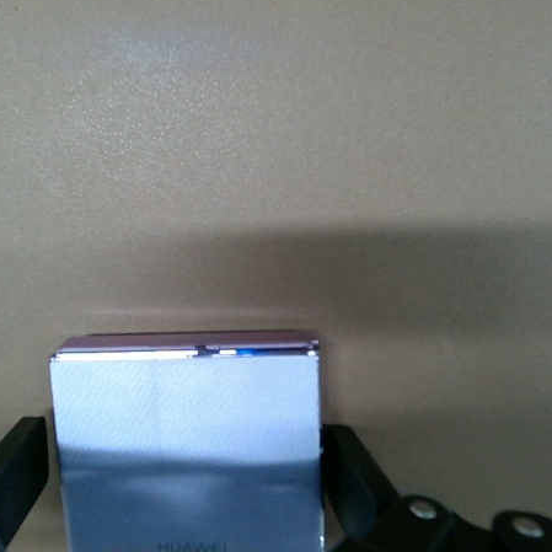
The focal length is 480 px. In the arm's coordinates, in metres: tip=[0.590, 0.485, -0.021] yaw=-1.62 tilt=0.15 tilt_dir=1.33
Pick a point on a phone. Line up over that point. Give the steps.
Phone: pixel (187, 443)
Spot straight below the gripper: (191, 432)
Error right in the picture: about 0.005 m
Error up in the picture: about 0.012 m (measured in the arm's xy plane; from this camera angle, the point appears below the landing spot)
Picture right, in the arm's axes = (cos(yaw), sin(yaw)) = (cos(-1.62), sin(-1.62)) = (-0.049, -0.999)
Picture up, in the arm's axes = (-sin(yaw), cos(yaw)) = (0.999, -0.049)
Move = error right * picture right + error up * picture up = 0.005 * (-0.049, -0.999) + 0.012 * (0.999, -0.049) = (0.012, -0.006) m
New position = tip + move = (0.590, 0.485) + (0.012, -0.006) = (0.602, 0.479) m
Distance to move = sqrt(0.012^2 + (-0.006)^2) = 0.013 m
Lined up already (within 0.02 m)? 0.013 < 0.02, so yes
